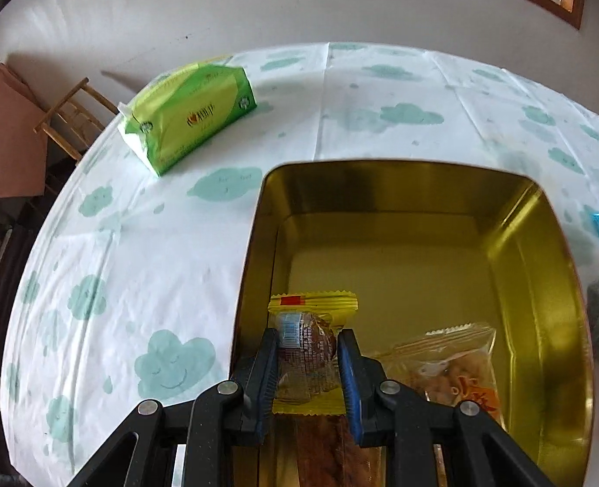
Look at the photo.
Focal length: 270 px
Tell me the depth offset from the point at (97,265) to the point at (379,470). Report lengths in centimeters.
Close to -11.2 cm.
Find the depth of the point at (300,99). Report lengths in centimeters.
About 27.0 cm from the camera.
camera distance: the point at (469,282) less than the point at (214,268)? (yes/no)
yes
